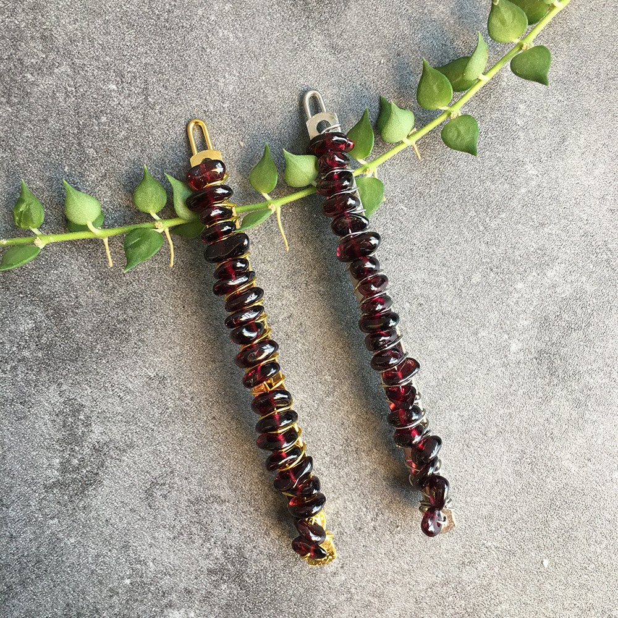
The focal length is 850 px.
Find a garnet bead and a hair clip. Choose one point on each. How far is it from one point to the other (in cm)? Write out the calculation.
Garnet bead: pixel (227, 248), depth ≈ 13.5 cm
Hair clip: pixel (258, 348), depth ≈ 13.7 cm
Gap in the image plane ≈ 1.7 cm
Depth gap = 13.7 - 13.5 = 0.2 cm
Distance = √(gap in the image plane² + depth gap²) = √(1.7² + 0.2²) = 1.7 cm
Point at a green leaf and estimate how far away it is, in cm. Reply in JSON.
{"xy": [433, 88], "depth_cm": 14.5}
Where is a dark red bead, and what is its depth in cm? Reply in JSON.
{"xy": [208, 197], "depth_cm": 13.6}
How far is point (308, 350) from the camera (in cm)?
14.9
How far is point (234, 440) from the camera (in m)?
0.145
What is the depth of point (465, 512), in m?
0.153
